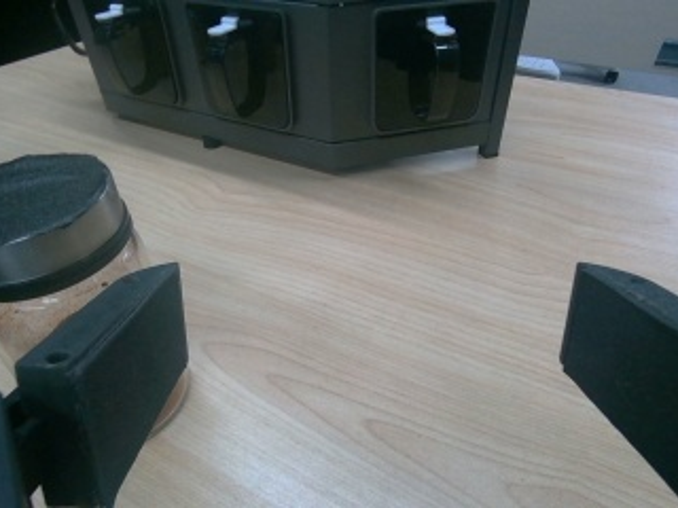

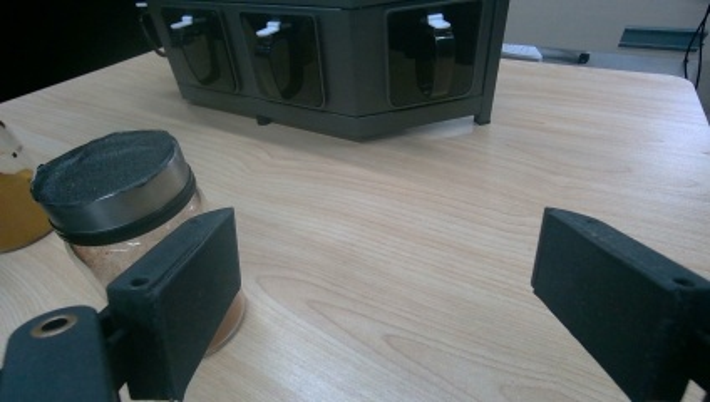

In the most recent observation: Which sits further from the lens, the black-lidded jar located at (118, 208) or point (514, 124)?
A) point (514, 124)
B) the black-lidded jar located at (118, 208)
A

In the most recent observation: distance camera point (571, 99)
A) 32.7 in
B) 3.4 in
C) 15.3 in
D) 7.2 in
C

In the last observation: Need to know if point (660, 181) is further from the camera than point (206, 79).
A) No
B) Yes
A

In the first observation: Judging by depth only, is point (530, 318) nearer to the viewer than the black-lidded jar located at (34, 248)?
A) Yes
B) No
B

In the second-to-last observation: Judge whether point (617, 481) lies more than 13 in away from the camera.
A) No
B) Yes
A

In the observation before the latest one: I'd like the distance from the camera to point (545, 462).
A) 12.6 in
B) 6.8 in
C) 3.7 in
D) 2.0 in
B

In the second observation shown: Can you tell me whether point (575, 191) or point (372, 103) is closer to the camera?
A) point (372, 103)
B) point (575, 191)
B

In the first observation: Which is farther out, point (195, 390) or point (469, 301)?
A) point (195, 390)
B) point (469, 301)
B

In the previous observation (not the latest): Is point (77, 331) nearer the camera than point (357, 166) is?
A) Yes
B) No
A

